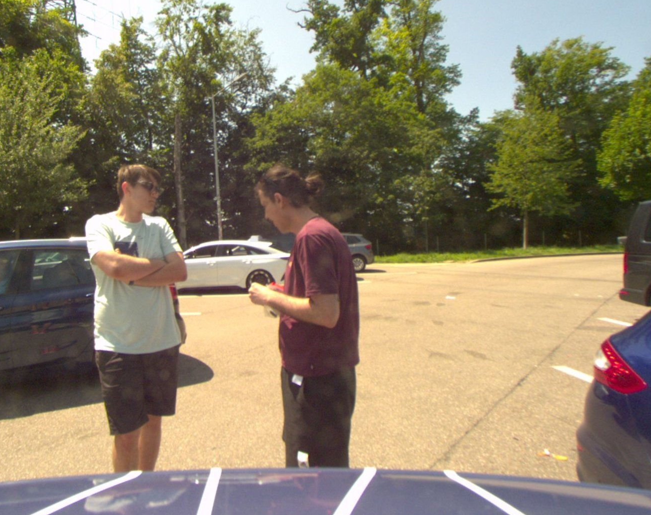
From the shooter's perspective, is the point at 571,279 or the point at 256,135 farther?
the point at 256,135

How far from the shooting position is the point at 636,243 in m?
8.39

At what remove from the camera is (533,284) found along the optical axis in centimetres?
1508

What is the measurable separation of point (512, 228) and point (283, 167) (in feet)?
72.2

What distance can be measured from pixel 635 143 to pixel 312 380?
3307cm

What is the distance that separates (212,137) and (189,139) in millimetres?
1489

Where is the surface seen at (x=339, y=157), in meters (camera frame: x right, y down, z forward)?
(0.37, -5.75, 26.80)

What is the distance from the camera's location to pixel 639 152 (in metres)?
28.9

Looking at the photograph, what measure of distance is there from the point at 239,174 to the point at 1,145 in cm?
1501

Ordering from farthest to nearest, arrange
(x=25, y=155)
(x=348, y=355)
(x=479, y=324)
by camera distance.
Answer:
(x=25, y=155)
(x=479, y=324)
(x=348, y=355)

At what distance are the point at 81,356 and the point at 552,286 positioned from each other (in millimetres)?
14394

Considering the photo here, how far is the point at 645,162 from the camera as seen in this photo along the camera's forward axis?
29343 millimetres

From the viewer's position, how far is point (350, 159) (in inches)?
1100

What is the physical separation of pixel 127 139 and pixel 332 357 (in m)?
26.0

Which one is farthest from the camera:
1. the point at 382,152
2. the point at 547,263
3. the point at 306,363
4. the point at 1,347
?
the point at 382,152

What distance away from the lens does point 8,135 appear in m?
13.8

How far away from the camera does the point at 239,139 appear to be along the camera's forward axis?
2715cm

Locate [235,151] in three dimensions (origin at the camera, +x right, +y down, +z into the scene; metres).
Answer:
(-5.89, -6.69, 27.97)

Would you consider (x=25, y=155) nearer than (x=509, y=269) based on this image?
Yes

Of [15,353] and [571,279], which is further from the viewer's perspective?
[571,279]

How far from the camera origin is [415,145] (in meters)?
29.5

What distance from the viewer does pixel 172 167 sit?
26471 mm

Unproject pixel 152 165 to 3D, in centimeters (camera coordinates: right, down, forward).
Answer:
(-935, -489, 2271)
